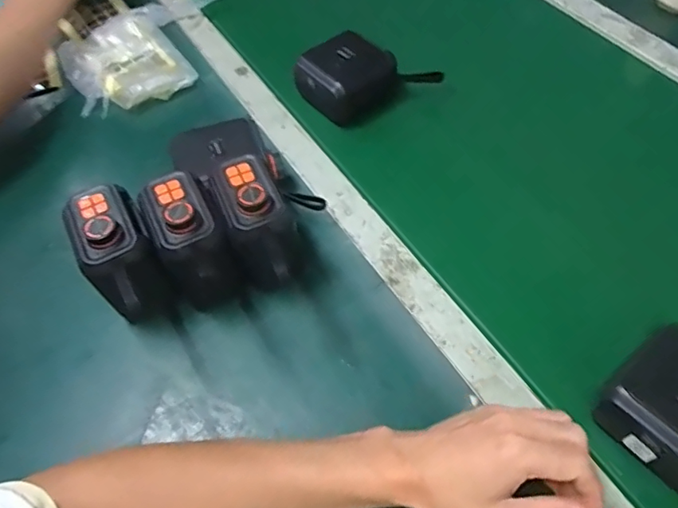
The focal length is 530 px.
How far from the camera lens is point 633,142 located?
2.377 feet

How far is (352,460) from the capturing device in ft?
1.152

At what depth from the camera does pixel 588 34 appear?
763mm

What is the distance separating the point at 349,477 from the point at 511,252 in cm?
55.8

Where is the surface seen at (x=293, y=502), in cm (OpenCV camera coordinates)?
(-3.0, 16.3, 34.5)

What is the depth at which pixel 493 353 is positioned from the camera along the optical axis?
43.5 cm

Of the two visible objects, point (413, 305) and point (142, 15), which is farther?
point (142, 15)

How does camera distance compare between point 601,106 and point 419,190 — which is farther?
point 419,190

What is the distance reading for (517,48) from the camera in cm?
82.9

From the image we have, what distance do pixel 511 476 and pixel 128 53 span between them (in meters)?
0.635

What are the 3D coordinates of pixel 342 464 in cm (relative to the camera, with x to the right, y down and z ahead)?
(0.3, 14.0, 34.9)

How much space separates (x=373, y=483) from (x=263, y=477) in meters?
0.072

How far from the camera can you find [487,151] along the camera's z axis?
0.834 meters

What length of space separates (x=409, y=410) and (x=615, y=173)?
52.6 cm

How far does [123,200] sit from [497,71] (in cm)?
63.3

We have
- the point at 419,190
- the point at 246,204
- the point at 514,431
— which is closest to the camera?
the point at 514,431

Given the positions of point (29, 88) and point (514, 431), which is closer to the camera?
point (514, 431)

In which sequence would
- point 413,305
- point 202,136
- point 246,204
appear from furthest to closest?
1. point 202,136
2. point 413,305
3. point 246,204

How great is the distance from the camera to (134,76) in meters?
0.634

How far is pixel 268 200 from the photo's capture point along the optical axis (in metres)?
0.421

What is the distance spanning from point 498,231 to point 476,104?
0.205 m

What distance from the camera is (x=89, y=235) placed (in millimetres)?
402

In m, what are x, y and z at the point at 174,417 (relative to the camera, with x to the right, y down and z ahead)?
(-0.136, 0.135, 0.437)
